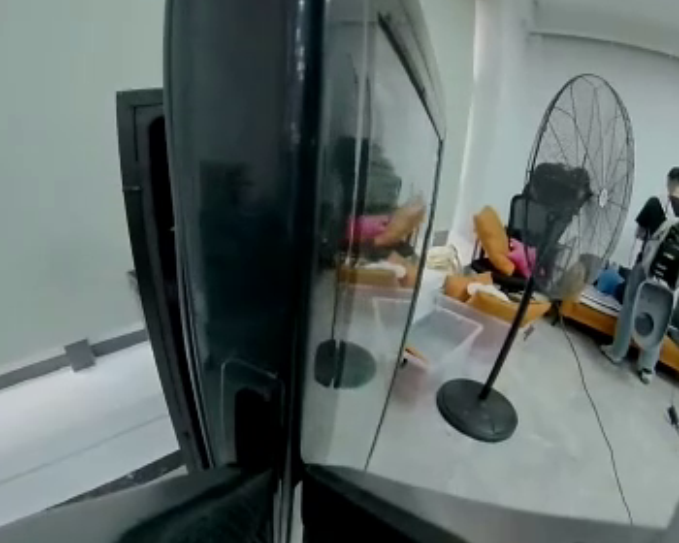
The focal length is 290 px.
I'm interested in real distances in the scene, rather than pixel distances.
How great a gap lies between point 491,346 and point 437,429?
0.734 m

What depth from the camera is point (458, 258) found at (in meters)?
2.118

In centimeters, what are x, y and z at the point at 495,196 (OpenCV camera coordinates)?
(129.9, -64.3, 238.1)

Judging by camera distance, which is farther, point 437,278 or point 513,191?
point 513,191

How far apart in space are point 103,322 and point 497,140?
2615 millimetres

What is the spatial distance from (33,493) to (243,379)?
1.029 m

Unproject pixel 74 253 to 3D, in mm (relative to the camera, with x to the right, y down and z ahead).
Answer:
(-706, -81, 604)

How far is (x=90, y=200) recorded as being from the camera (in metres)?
0.604

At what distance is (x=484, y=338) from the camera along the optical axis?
163.7cm

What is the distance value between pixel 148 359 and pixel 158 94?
797 millimetres

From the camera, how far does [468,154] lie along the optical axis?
218.9 cm

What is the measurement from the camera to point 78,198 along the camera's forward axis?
1.889ft

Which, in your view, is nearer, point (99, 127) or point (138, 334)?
point (99, 127)

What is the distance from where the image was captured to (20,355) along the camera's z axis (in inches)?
20.34

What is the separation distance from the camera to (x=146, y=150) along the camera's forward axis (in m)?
0.271

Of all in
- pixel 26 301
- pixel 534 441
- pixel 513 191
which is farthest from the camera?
pixel 513 191

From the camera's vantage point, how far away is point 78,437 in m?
0.496

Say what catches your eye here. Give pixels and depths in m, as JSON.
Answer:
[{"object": "door", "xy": [251, 187], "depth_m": 0.079}]
